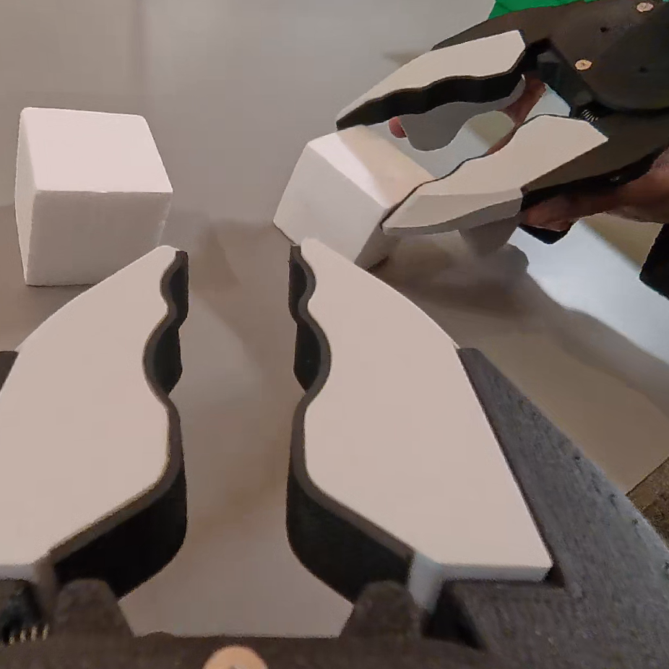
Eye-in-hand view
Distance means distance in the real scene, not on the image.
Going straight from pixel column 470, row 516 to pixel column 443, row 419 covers 1.6 cm.
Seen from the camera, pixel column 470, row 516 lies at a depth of 7.3 cm.
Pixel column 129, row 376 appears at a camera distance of 8.5 cm.
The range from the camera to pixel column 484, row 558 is 7.0 cm.
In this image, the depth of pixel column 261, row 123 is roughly 35.2 cm.
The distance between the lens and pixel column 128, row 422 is 7.8 cm.
